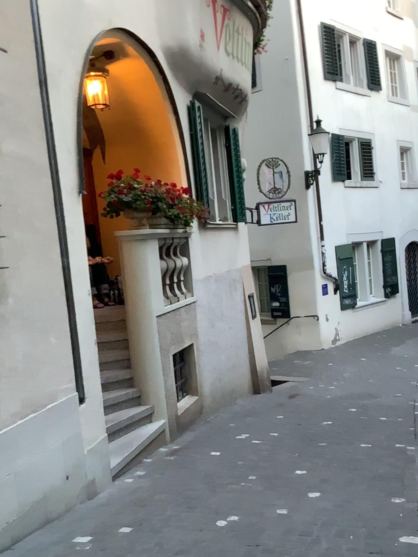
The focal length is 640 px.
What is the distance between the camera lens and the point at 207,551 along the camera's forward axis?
11.9 ft

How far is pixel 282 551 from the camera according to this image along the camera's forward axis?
358cm

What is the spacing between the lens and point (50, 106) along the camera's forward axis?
4803 mm

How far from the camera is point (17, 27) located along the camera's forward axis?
4.37 meters

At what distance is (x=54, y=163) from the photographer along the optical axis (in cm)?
484

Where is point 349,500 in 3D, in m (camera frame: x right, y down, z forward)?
(0.99, 1.58, 4.50)

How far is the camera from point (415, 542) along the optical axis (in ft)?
12.0

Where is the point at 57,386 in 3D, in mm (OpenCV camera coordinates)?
(-1093, 776, 4619)

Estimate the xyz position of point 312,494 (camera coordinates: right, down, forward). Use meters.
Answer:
(0.76, 1.59, 4.65)

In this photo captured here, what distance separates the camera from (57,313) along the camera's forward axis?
4740 mm

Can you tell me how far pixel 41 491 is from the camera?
169 inches

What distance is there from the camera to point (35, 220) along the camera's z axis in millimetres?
4514
